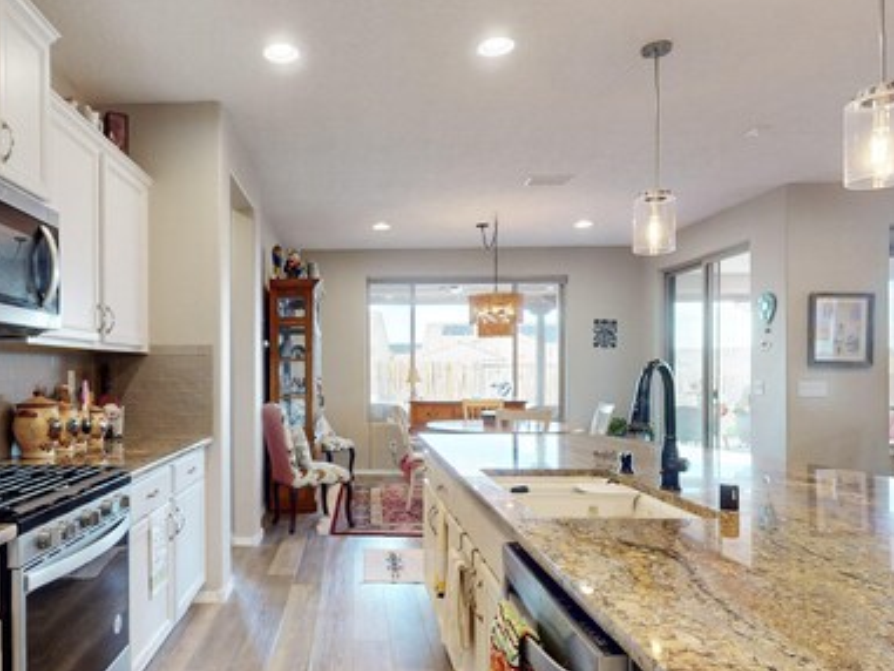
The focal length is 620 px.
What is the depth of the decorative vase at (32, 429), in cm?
239.5
